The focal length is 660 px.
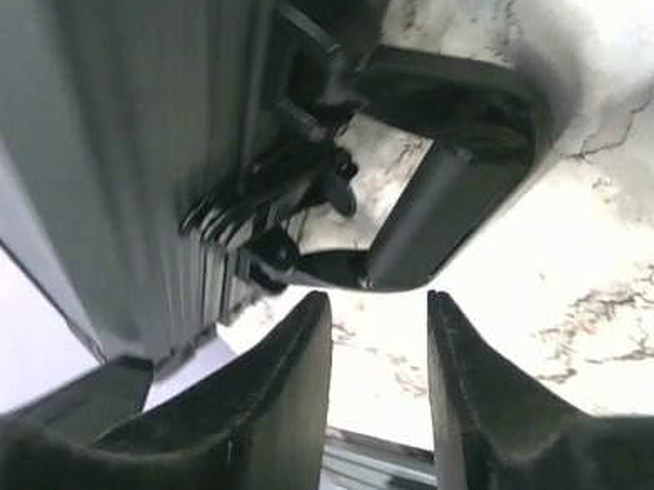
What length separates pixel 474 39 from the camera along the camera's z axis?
0.527ft

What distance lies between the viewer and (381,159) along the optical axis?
0.751 ft

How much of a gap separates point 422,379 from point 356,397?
115 mm

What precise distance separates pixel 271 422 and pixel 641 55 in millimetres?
105

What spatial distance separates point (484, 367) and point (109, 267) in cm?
10.8

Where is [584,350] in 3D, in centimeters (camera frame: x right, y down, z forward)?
(8.7, 3.6, 21.3)

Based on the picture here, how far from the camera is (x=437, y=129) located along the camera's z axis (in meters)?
0.145

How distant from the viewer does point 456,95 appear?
0.451 ft

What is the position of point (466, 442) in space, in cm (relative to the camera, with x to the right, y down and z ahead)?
(1.5, 2.1, 6.7)

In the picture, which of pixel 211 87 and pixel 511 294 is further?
pixel 511 294

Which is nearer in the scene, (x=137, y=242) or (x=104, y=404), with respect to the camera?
(x=137, y=242)

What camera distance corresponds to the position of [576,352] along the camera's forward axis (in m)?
0.217

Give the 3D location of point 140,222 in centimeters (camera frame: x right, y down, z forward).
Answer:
(-4.2, -0.5, 15.6)

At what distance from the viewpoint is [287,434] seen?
0.095 m

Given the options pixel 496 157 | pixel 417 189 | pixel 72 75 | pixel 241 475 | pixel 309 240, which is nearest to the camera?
pixel 241 475

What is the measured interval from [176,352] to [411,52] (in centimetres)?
18.7

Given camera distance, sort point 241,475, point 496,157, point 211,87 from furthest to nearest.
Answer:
point 496,157
point 211,87
point 241,475

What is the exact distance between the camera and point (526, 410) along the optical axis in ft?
0.261

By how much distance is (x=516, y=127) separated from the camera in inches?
5.67

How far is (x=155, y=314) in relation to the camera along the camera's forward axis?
221mm

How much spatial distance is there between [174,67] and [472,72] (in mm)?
61
